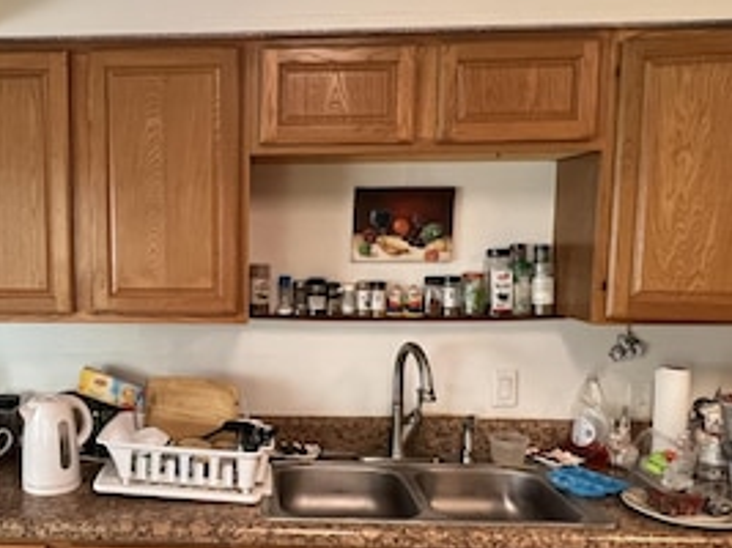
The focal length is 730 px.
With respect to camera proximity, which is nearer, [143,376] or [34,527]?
[34,527]

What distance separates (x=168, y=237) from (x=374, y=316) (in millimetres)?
690

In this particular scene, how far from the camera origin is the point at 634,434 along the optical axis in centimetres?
245

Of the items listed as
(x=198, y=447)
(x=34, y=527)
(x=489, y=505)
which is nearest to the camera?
(x=34, y=527)

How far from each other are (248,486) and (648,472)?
116 cm

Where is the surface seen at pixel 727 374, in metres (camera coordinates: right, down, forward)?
(1.07, 0.32, 2.54)

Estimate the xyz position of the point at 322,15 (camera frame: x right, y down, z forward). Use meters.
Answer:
(-0.14, -0.67, 1.98)

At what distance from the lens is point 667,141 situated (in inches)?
82.5

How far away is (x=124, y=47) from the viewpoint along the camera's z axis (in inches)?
76.6

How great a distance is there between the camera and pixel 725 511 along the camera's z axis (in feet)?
6.39

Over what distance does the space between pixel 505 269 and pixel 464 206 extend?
9.1 inches

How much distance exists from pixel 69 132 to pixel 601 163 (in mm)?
1425

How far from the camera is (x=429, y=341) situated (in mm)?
2416

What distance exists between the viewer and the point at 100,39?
194cm

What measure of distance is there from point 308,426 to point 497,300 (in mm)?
702

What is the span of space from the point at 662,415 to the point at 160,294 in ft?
4.83

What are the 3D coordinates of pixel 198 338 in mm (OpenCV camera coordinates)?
(-553, 211, 2293)

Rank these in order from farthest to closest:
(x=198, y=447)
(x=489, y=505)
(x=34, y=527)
(x=489, y=505) → (x=198, y=447) → (x=34, y=527)

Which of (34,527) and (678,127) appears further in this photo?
(678,127)

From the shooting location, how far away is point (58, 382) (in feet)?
7.28

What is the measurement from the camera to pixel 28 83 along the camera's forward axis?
1.91m

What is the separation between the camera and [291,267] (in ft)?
7.68
